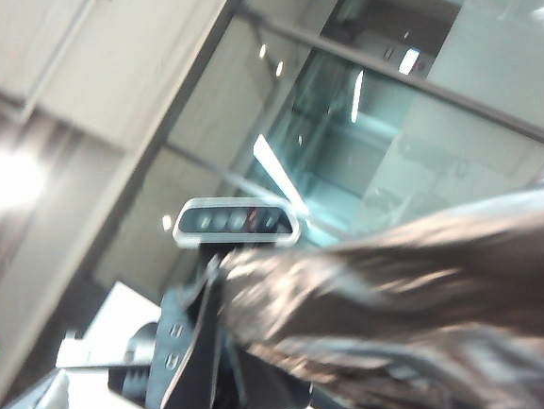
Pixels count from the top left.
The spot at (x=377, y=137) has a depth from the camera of three hundred ten centimetres.
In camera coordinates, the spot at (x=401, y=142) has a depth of two hundred seventy-six centimetres.
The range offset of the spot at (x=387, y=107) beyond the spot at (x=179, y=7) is forty centimetres.
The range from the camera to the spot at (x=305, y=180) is three hundred twenty-five centimetres.
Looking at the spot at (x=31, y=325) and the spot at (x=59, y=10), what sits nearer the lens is the spot at (x=59, y=10).
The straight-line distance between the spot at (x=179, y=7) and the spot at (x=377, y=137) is one hundred fifty-eight centimetres.
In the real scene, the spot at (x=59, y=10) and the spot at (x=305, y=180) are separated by one hundred ninety centimetres, point to point.
